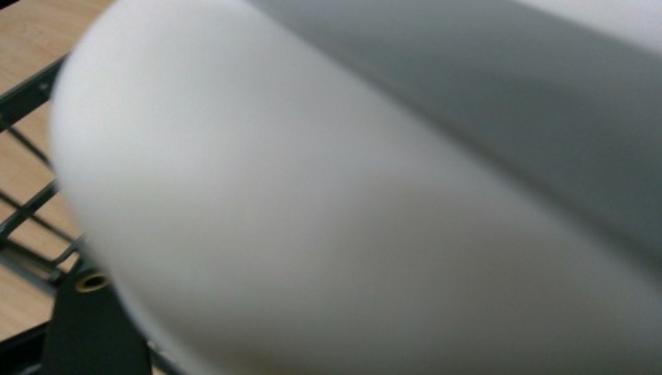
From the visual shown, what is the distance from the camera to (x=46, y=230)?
207 millimetres

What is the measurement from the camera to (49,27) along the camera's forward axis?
0.342 metres

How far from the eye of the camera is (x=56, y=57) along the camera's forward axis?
12.34 inches

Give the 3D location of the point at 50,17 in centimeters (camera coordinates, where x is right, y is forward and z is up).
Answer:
(-29.2, 35.3, 17.7)

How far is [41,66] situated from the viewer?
306 millimetres

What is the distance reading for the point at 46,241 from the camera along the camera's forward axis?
0.666 ft

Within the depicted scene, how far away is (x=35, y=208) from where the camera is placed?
0.148 metres

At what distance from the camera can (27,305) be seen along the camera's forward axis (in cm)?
18.2

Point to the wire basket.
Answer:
(32, 211)

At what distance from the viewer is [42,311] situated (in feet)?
0.592

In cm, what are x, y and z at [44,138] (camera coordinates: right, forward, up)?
(-21.6, 25.4, 3.7)
